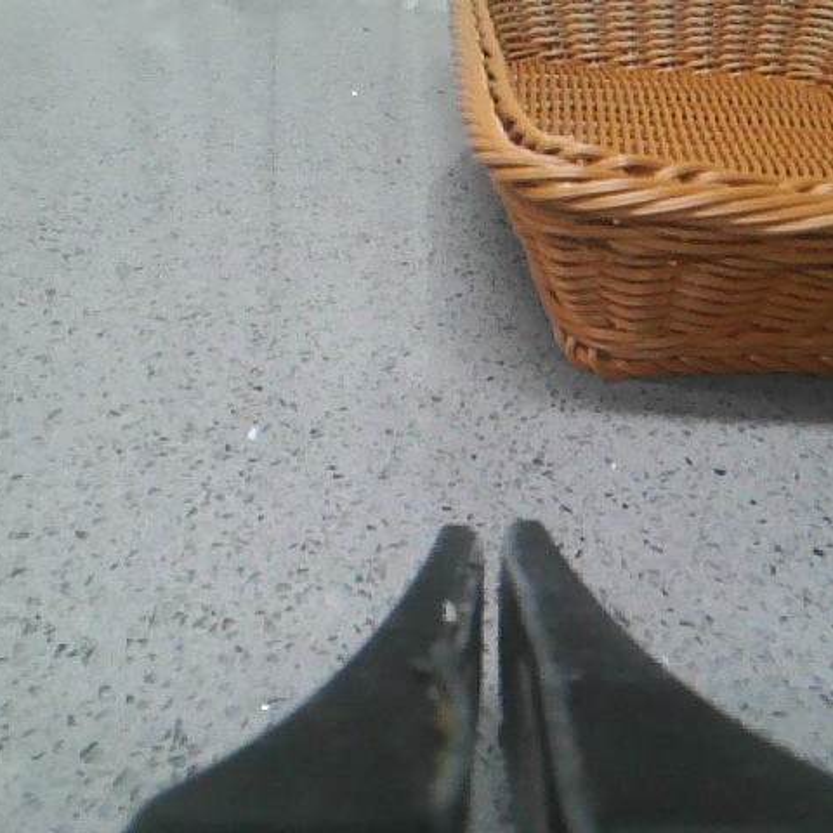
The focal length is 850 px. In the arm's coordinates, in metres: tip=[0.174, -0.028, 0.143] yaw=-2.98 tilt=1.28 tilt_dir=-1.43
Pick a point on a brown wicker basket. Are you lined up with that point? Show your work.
Brown wicker basket: pixel (767, 261)
Going straight down, the gripper lands at: (455, 777)
Error right in the picture ≈ 0.063 m
Error up in the picture ≈ 0.098 m
Picture right, in the arm's axes = (cos(yaw), sin(yaw)) = (cos(-2.98), sin(-2.98)) = (-0.987, -0.161)
Picture up, in the arm's axes = (-sin(yaw), cos(yaw)) = (0.161, -0.987)
Move = error right × picture right + error up × picture up = 0.063 × (-0.987, -0.161) + 0.098 × (0.161, -0.987) = (-0.046, -0.107) m
New position = tip + move = (0.174, -0.028) + (-0.046, -0.107) = (0.128, -0.135) m
Length of the move = √((-0.046)² + (-0.107)²) = 0.116 m
Lined up (within 0.02 m)? 0.116 ≥ 0.02, so no
